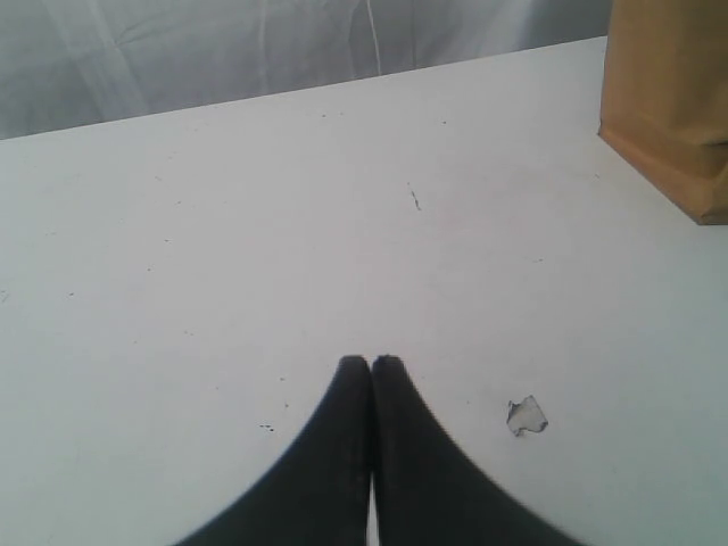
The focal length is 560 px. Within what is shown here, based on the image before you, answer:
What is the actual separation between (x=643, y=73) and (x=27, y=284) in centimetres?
47.3

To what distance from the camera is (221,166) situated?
0.54 m

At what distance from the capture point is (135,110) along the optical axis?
75.9 cm

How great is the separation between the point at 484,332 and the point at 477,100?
1.058 ft

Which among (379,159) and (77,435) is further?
(379,159)

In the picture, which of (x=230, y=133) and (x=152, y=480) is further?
(x=230, y=133)

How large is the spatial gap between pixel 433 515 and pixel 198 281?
367mm

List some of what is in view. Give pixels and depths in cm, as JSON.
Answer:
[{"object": "small pale flat scrap", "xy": [526, 418], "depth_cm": 29.3}]

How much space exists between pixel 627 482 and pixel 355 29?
626mm

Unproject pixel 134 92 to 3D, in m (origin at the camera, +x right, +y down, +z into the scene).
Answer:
(-0.299, -0.204, 0.743)

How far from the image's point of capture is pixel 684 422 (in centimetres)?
28.2

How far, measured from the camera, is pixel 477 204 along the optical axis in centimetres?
44.4

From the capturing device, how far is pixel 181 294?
40.0 cm

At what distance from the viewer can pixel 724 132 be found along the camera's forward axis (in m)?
0.36

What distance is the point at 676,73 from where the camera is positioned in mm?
359

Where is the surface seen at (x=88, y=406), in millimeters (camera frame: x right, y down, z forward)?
(-161, 93, 332)

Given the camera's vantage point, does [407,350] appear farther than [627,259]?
No

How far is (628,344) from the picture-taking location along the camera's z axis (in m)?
0.32
